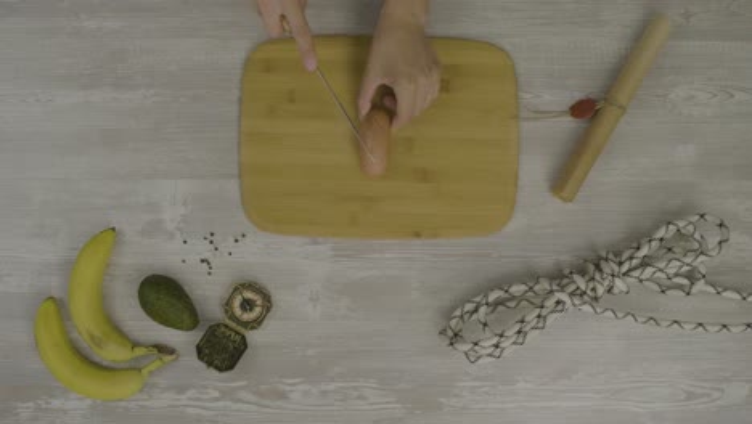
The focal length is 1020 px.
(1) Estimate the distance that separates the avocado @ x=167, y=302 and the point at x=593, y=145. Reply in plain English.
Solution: ~2.0 ft
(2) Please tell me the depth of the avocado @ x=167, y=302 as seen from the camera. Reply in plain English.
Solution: Maybe 4.4 ft.
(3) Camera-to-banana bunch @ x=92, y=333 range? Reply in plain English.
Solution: Maybe 4.4 ft.
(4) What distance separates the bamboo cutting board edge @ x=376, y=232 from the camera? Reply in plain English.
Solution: 4.4 ft from the camera.
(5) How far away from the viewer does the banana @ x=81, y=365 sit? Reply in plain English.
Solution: Maybe 4.4 ft.
